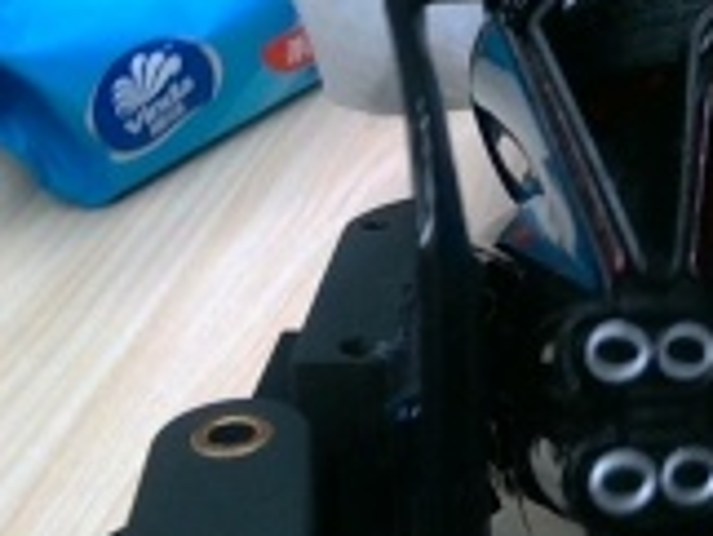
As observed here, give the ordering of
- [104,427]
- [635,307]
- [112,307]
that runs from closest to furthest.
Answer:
[635,307] < [104,427] < [112,307]

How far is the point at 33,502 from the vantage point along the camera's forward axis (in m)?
0.214

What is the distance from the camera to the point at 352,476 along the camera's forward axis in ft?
0.259

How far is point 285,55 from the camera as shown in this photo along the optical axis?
27.0 centimetres

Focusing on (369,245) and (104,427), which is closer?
(369,245)

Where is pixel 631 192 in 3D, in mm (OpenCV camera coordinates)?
(21, -6, 70)

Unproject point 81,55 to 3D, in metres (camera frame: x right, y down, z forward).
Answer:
(-0.065, -0.051, 0.241)

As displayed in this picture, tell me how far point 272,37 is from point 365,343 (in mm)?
198

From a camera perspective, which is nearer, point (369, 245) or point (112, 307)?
point (369, 245)

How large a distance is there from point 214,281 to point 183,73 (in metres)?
0.055

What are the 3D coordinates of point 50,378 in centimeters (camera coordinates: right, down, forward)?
(-6.8, 2.5, 23.6)

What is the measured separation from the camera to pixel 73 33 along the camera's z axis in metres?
0.240

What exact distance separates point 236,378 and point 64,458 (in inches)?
1.53

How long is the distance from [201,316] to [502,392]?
0.169m

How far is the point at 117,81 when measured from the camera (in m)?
0.246

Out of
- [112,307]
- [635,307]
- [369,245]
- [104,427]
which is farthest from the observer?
[112,307]

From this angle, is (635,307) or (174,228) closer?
(635,307)

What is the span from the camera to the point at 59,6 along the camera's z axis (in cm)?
24.2

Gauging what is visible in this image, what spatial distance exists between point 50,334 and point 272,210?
0.200 ft

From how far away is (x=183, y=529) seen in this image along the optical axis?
64mm

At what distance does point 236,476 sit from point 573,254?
2.9 centimetres

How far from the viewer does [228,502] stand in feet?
0.218

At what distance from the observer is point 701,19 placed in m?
0.068
